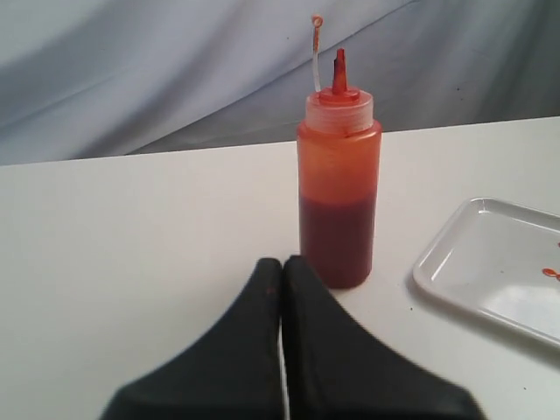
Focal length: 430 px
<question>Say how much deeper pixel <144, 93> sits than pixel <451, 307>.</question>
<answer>It's 31.4in deeper.</answer>
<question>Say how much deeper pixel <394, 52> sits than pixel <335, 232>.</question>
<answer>It's 32.8in deeper.</answer>
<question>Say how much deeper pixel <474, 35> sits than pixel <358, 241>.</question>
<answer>It's 33.7in deeper.</answer>
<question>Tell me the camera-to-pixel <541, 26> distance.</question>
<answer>Around 49.5in.</answer>
